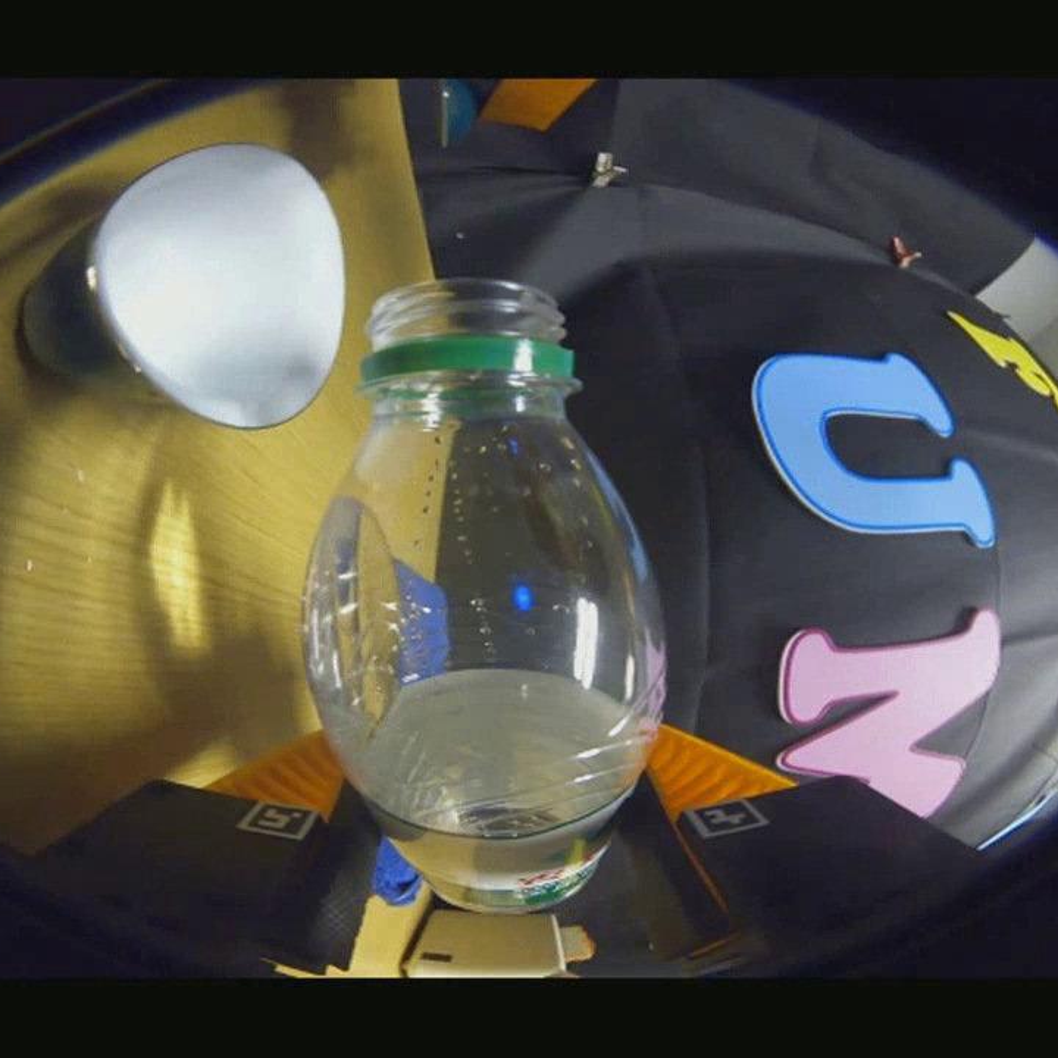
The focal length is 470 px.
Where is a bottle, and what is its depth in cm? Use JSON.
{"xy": [484, 619], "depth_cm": 7.1}
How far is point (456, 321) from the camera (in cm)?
7.1
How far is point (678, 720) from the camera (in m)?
0.385
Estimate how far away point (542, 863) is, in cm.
8.1
